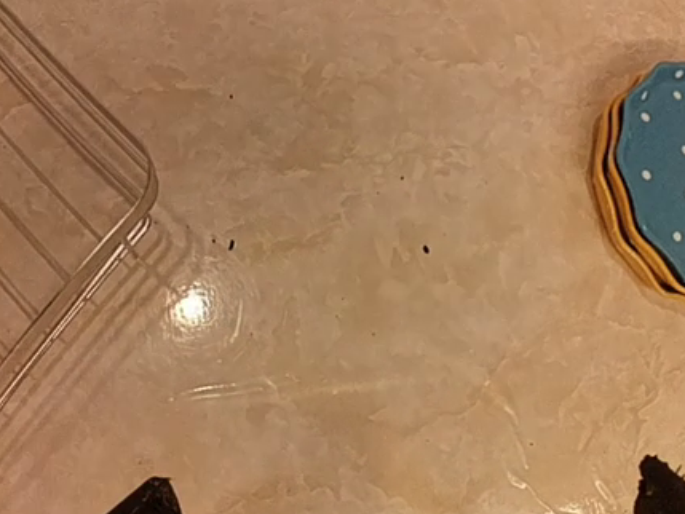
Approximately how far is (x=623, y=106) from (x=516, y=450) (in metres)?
0.25

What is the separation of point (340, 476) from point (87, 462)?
0.15m

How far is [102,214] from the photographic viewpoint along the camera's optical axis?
0.32 metres

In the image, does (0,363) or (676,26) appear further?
(676,26)

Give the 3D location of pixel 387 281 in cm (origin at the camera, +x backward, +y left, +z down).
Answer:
(-34.3, -2.7, 1.5)

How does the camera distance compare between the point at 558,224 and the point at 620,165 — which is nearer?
the point at 620,165

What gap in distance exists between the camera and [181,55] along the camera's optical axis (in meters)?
0.35

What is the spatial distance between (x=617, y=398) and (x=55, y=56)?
17.80 inches

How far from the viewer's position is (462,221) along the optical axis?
14.10 inches

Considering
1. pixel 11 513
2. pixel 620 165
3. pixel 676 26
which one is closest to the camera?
pixel 11 513

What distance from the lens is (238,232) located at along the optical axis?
33.4 centimetres

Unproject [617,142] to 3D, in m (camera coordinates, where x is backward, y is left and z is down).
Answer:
(-0.348, -0.187, -0.077)

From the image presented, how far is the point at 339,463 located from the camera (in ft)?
1.04

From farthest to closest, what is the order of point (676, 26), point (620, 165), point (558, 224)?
point (676, 26), point (558, 224), point (620, 165)

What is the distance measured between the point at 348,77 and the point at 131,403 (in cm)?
24.7

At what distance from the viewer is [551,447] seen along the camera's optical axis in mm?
337

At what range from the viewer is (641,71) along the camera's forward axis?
0.41m

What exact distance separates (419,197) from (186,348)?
0.17 m

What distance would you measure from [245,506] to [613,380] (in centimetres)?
25.6

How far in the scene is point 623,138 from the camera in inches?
13.52

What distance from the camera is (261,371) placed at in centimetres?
32.0

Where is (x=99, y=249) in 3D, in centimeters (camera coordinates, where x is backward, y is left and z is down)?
(-31.8, 14.6, -0.3)
